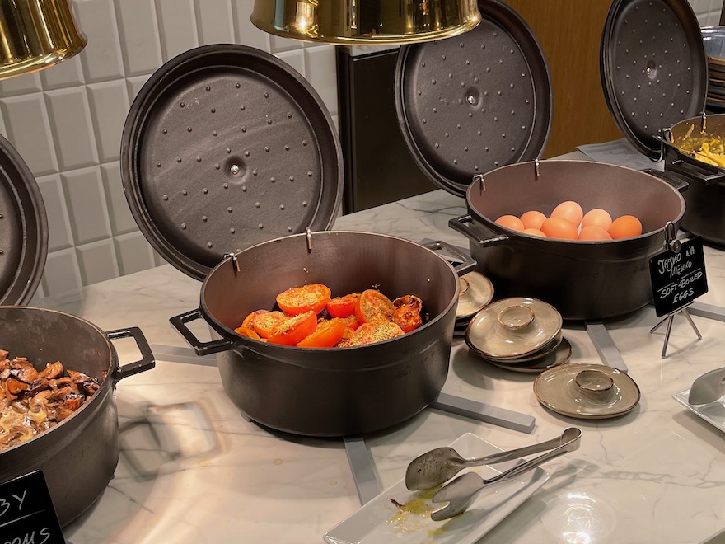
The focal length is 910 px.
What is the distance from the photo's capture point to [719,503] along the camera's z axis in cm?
112

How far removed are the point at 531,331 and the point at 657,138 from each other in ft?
2.43

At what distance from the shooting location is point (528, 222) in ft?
5.05

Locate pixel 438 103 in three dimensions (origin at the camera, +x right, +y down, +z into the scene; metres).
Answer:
(0.15, -0.33, 1.83)

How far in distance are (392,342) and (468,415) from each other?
0.73ft

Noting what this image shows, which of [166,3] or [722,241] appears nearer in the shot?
[722,241]

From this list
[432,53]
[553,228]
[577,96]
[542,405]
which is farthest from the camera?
[577,96]

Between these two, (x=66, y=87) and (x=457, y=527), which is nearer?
(x=457, y=527)

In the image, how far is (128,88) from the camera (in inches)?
88.4

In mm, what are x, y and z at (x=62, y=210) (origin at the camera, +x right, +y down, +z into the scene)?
(-734, -147, 2258)

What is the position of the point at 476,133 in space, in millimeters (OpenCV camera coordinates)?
(233, -279, 1867)

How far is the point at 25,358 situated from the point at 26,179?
310mm

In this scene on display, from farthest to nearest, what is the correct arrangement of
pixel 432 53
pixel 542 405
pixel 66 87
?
pixel 66 87, pixel 432 53, pixel 542 405

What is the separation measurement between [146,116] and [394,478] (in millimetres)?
735

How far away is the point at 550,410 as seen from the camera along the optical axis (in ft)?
4.21

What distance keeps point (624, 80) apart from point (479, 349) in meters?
0.97

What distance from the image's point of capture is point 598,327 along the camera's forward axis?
1.47 m

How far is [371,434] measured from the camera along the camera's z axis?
1.25 meters

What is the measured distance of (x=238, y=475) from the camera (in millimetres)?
1178

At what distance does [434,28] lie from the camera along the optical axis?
0.85 m

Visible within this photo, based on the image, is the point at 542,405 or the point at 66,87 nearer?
the point at 542,405

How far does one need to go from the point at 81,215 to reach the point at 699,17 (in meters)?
2.35

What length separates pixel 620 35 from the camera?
80.7 inches
